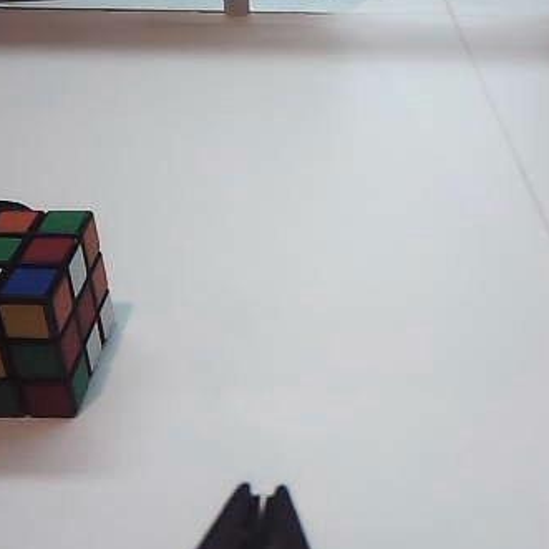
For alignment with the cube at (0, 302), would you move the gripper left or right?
left

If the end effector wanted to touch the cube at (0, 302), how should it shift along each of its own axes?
left by 10.8 centimetres, down by 7.6 centimetres, forward by 14.2 centimetres

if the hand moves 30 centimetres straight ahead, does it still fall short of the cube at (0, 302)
no

